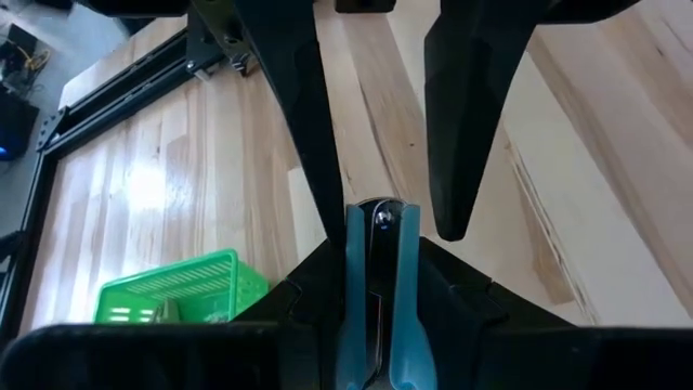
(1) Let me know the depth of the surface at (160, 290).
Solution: It's roughly 29.6 cm from the lens.
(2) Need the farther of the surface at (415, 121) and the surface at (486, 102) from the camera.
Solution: The surface at (415, 121) is deeper.
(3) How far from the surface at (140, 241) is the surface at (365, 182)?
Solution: That's roughly 29.6 cm.
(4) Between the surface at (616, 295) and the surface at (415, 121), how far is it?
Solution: It comes to 19.0 cm.
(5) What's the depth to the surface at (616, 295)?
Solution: Maybe 19.6 cm.
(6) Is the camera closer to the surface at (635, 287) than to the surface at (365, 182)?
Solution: yes
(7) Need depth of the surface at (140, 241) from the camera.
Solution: It's 42.0 cm away.
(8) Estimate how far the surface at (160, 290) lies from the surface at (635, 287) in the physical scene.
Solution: Estimated: 33.7 cm.
